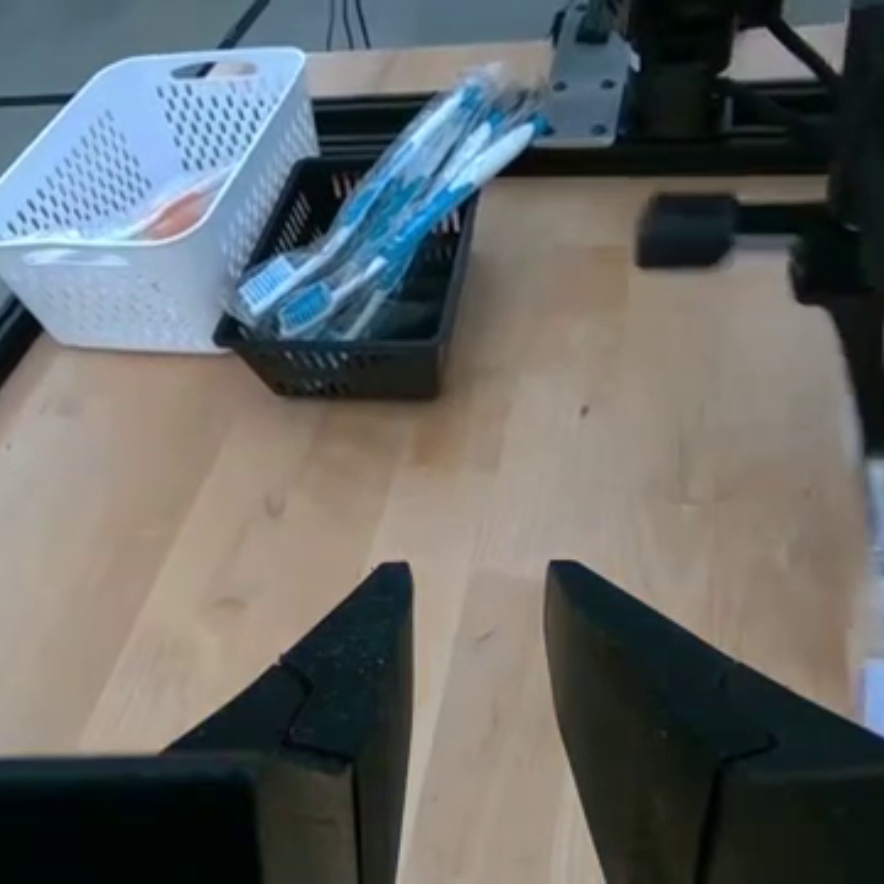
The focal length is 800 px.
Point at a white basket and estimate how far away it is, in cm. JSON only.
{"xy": [155, 124], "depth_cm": 53.4}
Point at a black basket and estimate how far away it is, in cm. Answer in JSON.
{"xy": [379, 367], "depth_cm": 37.6}
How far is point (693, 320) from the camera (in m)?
0.395
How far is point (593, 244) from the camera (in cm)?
44.6
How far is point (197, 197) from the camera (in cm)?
48.4
